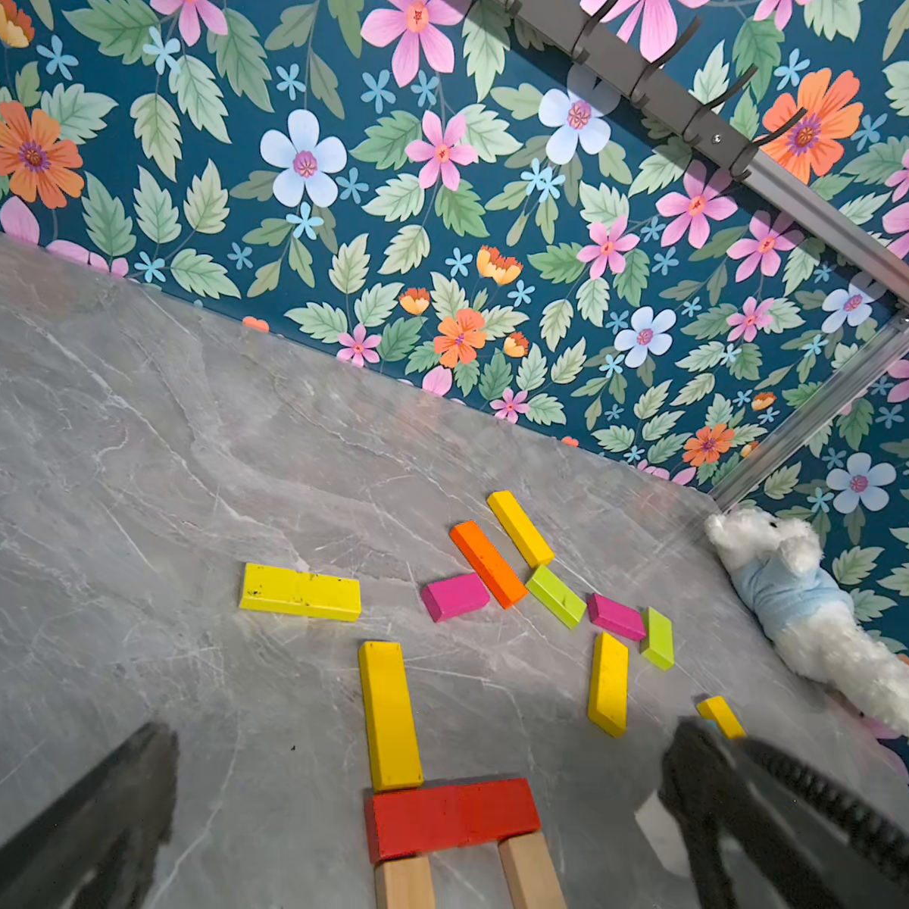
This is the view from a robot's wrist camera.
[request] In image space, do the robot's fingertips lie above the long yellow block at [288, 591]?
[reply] no
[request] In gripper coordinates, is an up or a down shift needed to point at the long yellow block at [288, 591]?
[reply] down
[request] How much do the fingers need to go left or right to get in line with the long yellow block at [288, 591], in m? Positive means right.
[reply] -0.107
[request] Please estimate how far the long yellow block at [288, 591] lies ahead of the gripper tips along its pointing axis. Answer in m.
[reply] 0.228
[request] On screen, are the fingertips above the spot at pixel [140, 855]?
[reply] yes
